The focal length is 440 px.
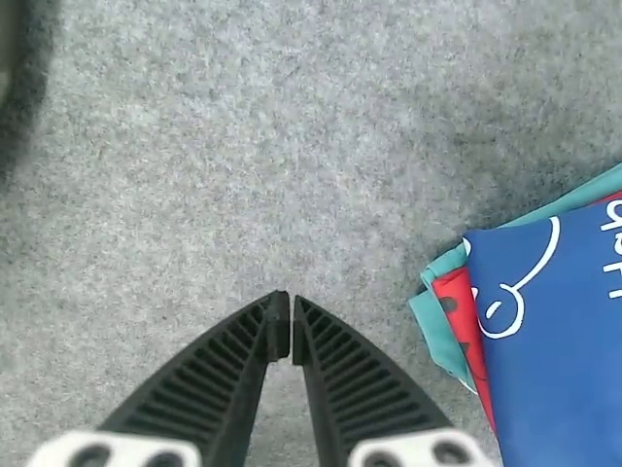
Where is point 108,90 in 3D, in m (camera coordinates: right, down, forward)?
(-0.112, -0.075, 0.232)

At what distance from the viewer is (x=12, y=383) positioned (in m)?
0.26

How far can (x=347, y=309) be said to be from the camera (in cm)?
26.6

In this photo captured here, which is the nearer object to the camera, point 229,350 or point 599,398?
point 229,350

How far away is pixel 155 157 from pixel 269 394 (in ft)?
0.52

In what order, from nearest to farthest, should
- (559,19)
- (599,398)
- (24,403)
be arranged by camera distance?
1. (599,398)
2. (559,19)
3. (24,403)

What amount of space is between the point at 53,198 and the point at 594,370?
290 millimetres

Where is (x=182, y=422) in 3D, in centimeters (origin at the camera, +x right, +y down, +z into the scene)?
(-2.6, 3.5, 8.2)

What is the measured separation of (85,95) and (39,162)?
45mm

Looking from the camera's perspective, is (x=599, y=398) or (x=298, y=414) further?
(x=298, y=414)

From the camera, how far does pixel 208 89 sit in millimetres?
234

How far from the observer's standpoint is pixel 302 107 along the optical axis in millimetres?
239

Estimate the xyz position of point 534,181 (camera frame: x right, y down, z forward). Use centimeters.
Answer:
(12.3, -3.0, 25.5)

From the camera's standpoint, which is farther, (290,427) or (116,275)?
(290,427)

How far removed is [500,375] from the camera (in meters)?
0.22

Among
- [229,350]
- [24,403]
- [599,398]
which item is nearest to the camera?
[229,350]

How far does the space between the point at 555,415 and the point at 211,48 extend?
0.25 meters

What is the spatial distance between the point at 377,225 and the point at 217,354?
167mm

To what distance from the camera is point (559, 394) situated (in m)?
0.21

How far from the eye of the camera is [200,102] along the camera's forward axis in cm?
23.5

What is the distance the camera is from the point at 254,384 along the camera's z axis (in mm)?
106

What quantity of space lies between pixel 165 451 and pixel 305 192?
0.618 feet

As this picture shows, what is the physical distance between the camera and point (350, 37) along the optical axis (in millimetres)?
233
